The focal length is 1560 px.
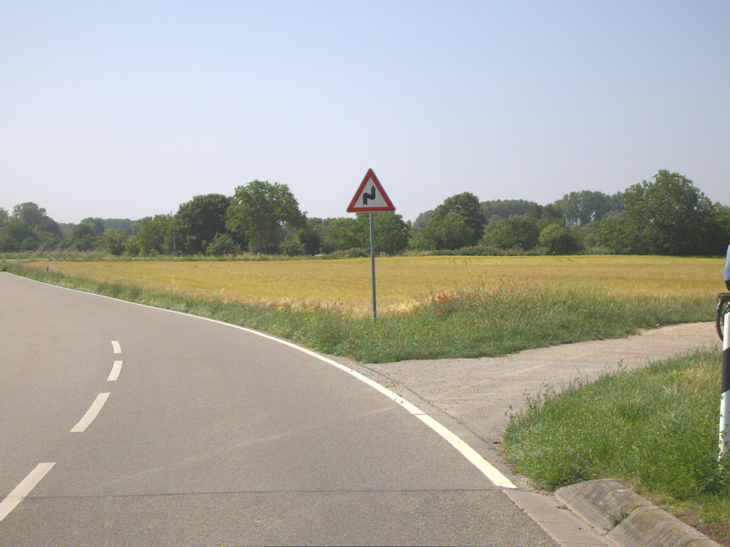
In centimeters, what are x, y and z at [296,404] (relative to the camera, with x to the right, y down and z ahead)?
(-68, 129, 1550)

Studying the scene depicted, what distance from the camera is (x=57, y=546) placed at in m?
8.16

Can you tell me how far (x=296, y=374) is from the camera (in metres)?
19.7

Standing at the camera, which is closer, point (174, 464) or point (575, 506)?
point (575, 506)

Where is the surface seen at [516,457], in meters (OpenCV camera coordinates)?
(1.11, 1.34, 11.45)

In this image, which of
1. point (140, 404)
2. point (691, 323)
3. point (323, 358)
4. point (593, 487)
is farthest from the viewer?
point (691, 323)

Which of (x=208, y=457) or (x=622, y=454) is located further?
(x=208, y=457)

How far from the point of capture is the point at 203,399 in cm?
1643

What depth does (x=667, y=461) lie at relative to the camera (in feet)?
29.7

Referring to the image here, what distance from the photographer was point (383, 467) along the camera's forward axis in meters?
11.0

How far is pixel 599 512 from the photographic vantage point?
8889 millimetres

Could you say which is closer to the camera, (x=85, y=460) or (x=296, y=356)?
(x=85, y=460)

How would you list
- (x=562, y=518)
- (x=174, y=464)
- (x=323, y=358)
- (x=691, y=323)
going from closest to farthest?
(x=562, y=518), (x=174, y=464), (x=323, y=358), (x=691, y=323)

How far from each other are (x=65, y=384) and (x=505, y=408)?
6879 millimetres

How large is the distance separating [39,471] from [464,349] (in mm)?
10578

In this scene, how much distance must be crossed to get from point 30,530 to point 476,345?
41.9 ft

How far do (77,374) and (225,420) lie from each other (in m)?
7.43

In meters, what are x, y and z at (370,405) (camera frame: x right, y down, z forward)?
(0.05, 1.29, 15.34)

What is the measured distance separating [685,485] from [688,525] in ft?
1.61

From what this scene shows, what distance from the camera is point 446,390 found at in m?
16.8

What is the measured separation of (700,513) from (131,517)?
3255mm

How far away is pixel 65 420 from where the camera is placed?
14497mm

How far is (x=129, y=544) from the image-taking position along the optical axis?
8.18 m
